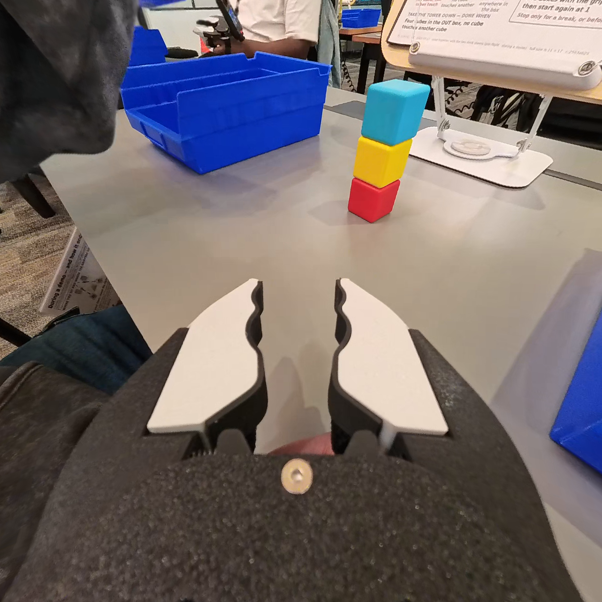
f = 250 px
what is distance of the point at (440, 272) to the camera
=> roughly 10.1 inches
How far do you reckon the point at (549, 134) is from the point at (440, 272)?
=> roughly 70.3 inches
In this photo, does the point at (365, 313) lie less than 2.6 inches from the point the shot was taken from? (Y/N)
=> N
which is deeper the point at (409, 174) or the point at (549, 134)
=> the point at (549, 134)
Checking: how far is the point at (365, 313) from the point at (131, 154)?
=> roughly 21.2 inches
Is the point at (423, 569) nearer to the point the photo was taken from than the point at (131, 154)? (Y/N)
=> Y
